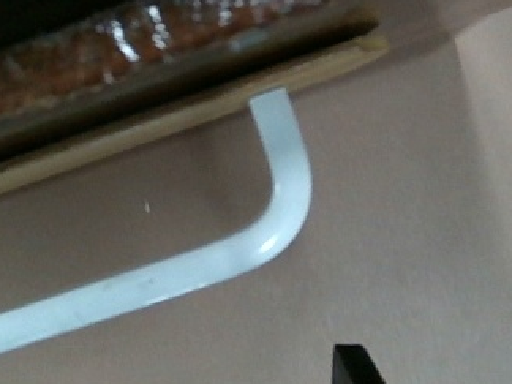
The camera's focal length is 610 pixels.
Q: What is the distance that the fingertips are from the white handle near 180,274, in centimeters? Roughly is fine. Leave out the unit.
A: 7
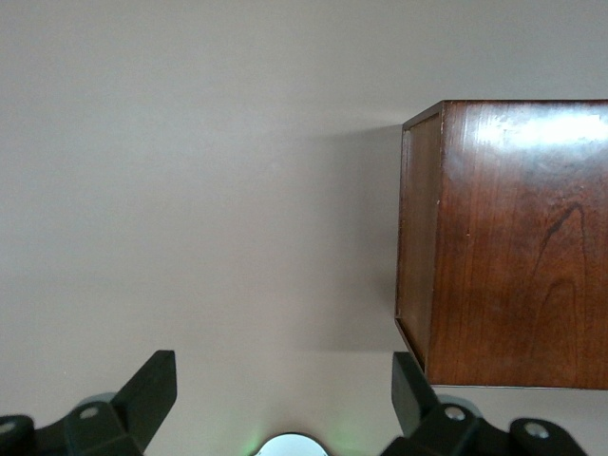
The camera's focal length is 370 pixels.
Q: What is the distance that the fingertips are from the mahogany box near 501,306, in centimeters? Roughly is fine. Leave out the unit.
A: 37
